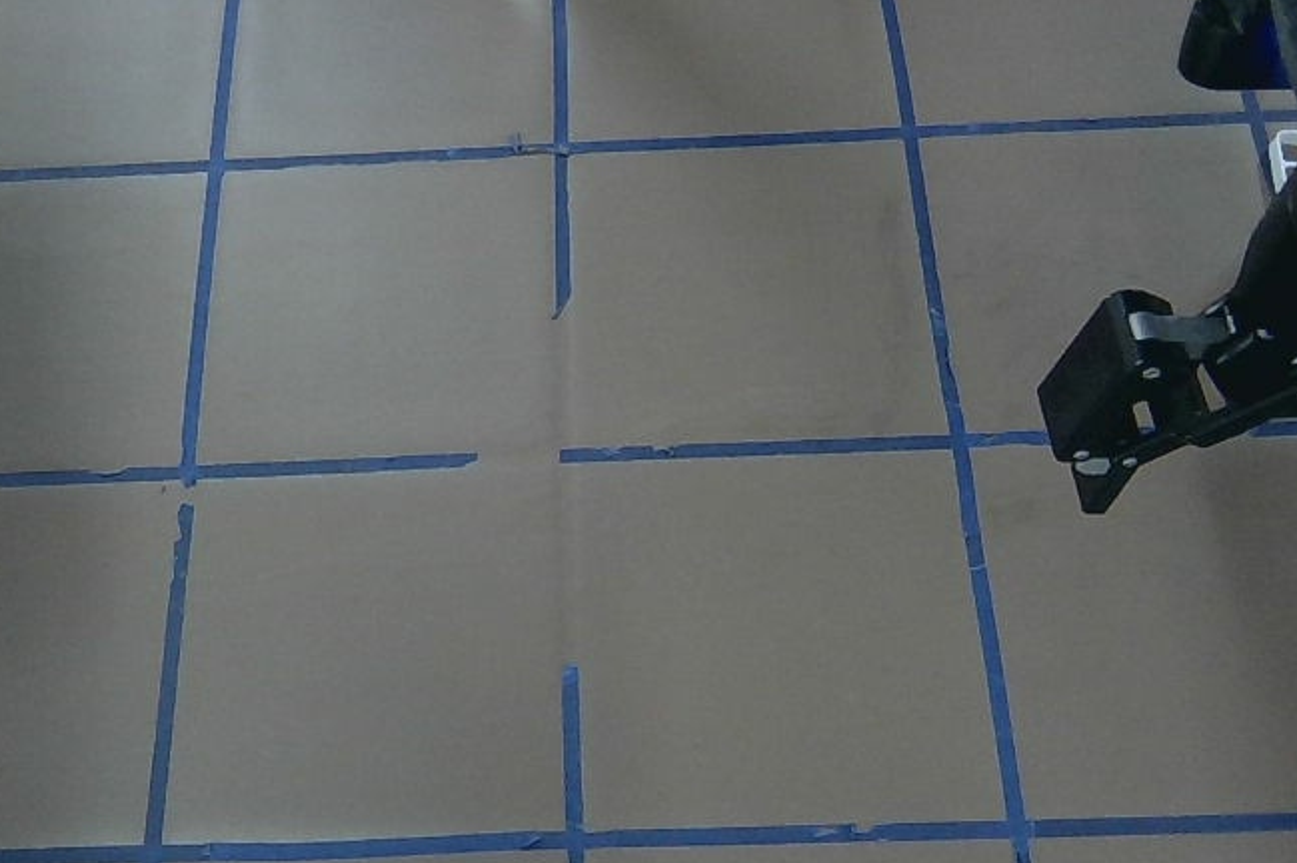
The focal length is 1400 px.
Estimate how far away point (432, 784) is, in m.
0.80
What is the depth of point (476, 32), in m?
1.03
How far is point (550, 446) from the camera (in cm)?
89.0
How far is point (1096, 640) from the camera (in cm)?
82.0
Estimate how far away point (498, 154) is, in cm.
98.6
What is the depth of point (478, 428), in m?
0.90
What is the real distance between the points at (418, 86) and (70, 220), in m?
0.27
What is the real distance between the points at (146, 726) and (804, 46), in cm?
64.8
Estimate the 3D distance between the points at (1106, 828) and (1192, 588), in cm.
15.9
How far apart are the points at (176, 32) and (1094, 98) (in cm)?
66.5
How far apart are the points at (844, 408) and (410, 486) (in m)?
0.28
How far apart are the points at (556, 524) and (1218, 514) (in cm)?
40.1
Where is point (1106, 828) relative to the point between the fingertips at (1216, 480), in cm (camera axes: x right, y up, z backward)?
6.9, -19.3, -26.7
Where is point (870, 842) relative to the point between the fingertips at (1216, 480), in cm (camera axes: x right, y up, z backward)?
-6.0, -20.1, -27.0
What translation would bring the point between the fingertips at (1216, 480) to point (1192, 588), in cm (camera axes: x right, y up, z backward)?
14.4, -6.4, -32.4
